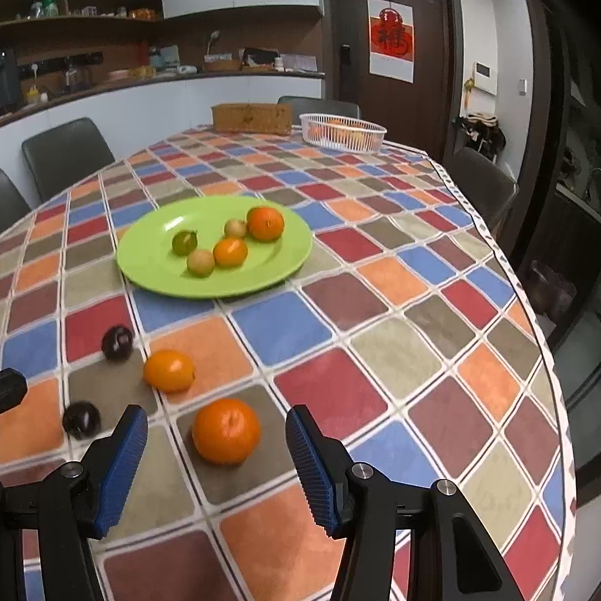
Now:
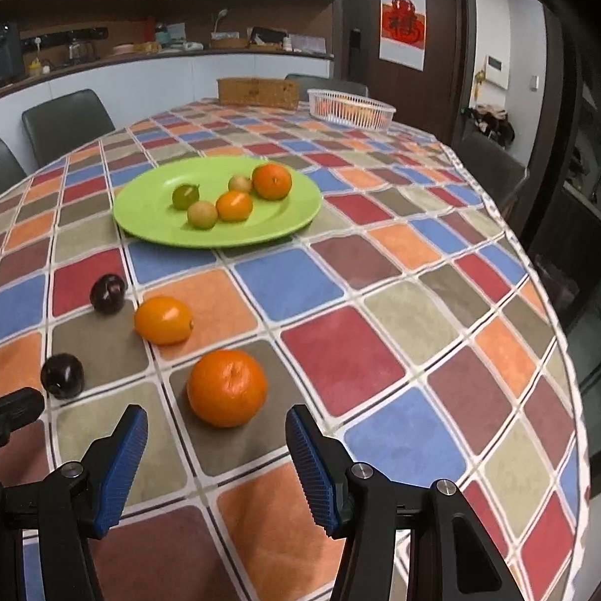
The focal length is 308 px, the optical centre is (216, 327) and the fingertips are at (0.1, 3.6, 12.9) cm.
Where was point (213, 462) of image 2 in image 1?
[216, 494]
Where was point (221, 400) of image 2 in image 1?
[221, 443]
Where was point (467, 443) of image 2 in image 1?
[445, 468]
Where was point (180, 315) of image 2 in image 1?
[184, 366]
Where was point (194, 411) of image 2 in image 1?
[199, 451]
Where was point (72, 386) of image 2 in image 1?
[91, 430]
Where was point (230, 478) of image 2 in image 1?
[231, 506]
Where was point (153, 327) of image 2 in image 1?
[161, 377]
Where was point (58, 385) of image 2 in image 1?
[78, 429]
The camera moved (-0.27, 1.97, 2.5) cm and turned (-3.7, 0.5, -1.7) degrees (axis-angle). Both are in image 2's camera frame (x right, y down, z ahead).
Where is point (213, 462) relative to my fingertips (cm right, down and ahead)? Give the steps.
Match in image 1: (216, 494)
Lens distortion: too large to triangulate
Depth ≈ 14.8 cm
Right of the camera ≈ -0.2 cm
Down from the camera ≈ 7.0 cm
From the fingertips = (right, down, depth) − fingertips = (-0.2, 7.0, 14.8) − (0.1, 3.6, 12.9) = (-0.3, 3.4, 1.9) cm
Would the fingertips close on that exact spot? no
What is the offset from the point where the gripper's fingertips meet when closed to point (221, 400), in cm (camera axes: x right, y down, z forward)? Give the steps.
Match in image 1: (221, 443)
Lens distortion: too large to triangulate
Depth ≈ 14.1 cm
Right of the camera = (x − centre x) × depth / focal length = (221 − 216) × 14.1 / 308 = 0.2 cm
Down from the camera = (y − centre y) × depth / focal length = (400 − 327) × 14.1 / 308 = 3.3 cm
From the fingertips = (right, down, depth) − fingertips = (0.2, 3.3, 14.1) − (0.1, 3.6, 12.9) = (0.1, -0.3, 1.2) cm
Would the fingertips close on that exact spot? maybe
